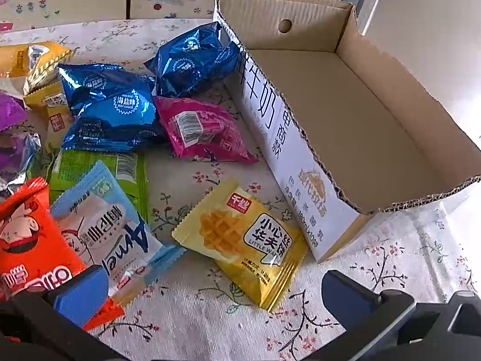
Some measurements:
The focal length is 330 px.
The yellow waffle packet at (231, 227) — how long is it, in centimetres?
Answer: 8.2 cm
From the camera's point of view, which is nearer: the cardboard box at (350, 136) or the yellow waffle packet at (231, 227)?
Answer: the yellow waffle packet
